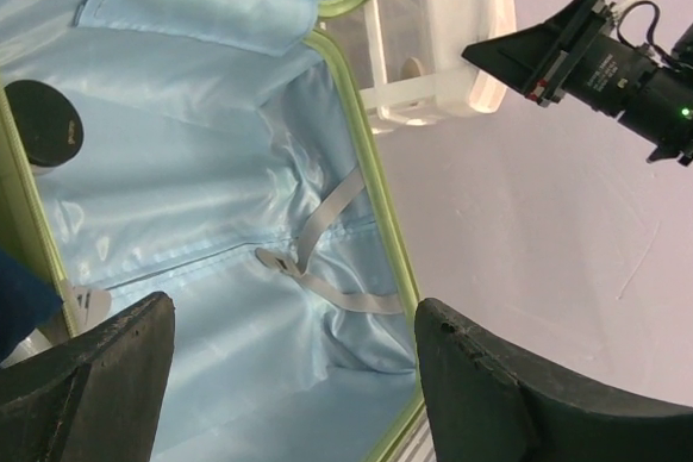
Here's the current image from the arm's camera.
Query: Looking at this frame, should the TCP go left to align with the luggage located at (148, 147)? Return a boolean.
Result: true
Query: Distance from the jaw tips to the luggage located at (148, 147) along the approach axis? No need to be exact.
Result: The luggage located at (148, 147): 28 cm.
